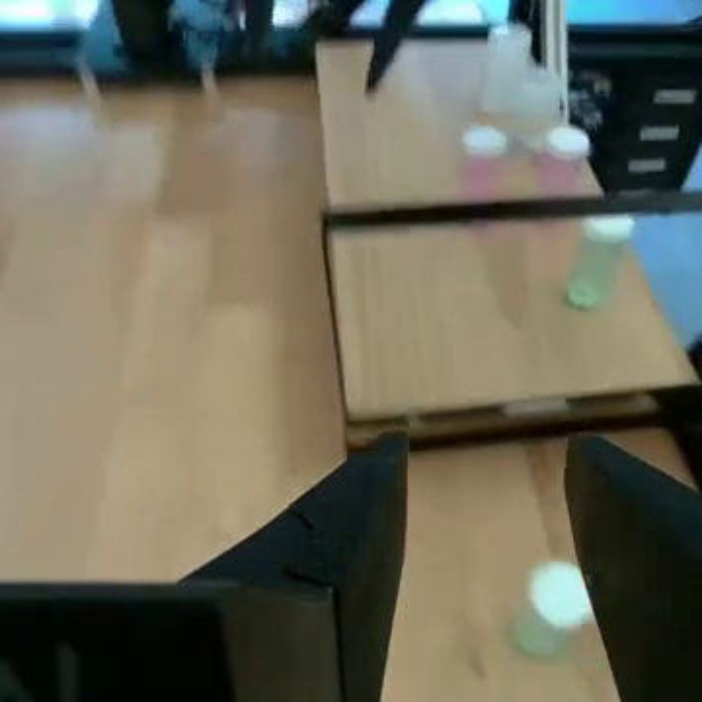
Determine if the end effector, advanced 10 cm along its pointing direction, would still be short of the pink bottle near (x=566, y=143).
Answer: yes
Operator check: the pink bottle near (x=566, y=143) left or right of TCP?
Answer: right
